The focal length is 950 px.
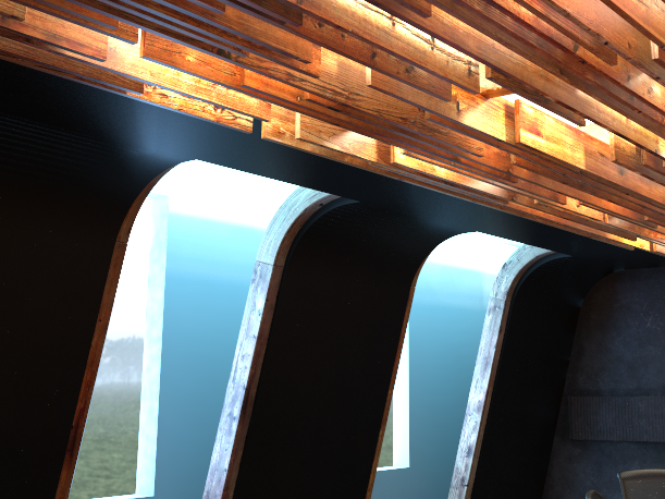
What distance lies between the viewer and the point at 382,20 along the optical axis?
3.10 meters

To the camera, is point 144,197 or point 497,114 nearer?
point 497,114

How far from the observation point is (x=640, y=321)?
10.0m

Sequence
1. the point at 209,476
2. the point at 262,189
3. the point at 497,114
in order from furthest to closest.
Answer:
the point at 262,189
the point at 209,476
the point at 497,114

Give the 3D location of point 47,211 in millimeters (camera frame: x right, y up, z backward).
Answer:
(-1519, 205, -5164)

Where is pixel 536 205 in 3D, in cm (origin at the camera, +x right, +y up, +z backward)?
(126, 27, -588)

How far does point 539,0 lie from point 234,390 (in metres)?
4.49

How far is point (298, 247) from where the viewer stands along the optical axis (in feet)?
22.0

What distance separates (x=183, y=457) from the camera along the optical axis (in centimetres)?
745

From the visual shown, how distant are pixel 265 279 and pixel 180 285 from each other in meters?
1.13

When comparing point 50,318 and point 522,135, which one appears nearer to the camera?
point 522,135

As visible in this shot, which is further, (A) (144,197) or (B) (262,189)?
(B) (262,189)

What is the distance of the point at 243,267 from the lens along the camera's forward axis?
26.6ft

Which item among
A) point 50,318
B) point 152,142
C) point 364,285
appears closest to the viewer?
point 152,142

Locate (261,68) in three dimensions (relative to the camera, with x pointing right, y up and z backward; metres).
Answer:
(-0.25, 0.64, -3.34)

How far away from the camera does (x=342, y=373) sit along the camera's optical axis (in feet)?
24.3

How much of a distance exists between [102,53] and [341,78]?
0.94 metres

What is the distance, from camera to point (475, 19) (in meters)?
2.87

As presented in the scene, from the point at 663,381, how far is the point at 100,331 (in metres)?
6.35

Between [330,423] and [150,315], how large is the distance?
1604 mm

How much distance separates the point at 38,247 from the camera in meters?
5.19

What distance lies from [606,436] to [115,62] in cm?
808

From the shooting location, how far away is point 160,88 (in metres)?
3.80
